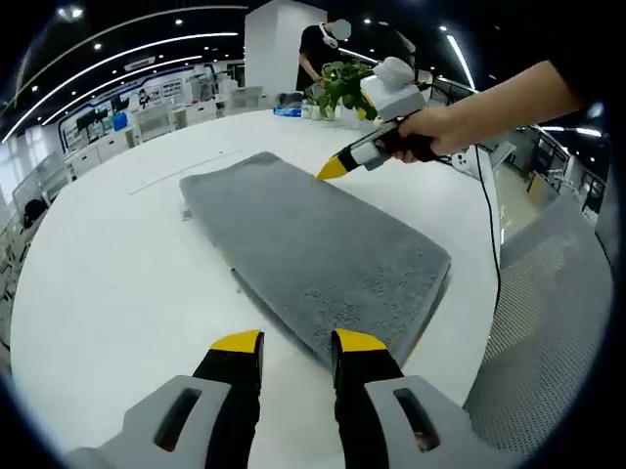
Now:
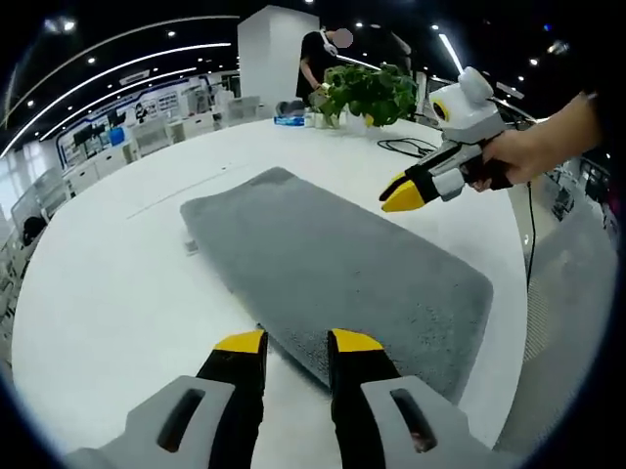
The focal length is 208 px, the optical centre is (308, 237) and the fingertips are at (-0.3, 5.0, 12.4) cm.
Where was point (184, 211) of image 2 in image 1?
[182, 186]
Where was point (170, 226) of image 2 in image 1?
[169, 200]
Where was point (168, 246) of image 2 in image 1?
[167, 216]
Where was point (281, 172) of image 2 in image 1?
[269, 155]
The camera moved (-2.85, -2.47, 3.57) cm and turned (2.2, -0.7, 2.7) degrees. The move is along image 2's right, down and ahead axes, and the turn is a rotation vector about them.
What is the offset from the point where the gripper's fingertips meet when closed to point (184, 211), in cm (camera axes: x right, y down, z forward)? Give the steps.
Same point in image 1: (182, 186)
Lens distortion: too large to triangulate
Estimated depth ≈ 24.1 cm
Right of the camera ≈ -16.6 cm
Down from the camera ≈ -3.5 cm
Offset = (right, down, depth) - fingertips = (-16.6, -3.5, 24.1) - (-0.3, 5.0, 12.4) = (-16.3, -8.5, 11.7) cm
Between the fingers? no
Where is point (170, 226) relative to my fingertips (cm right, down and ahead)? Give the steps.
Same point in image 1: (169, 200)
Lens distortion: too large to triangulate
Estimated depth ≈ 26.0 cm
Right of the camera ≈ -20.5 cm
Down from the camera ≈ -1.7 cm
Offset = (right, down, depth) - fingertips = (-20.5, -1.7, 26.0) - (-0.3, 5.0, 12.4) = (-20.2, -6.7, 13.6) cm
Between the fingers? no
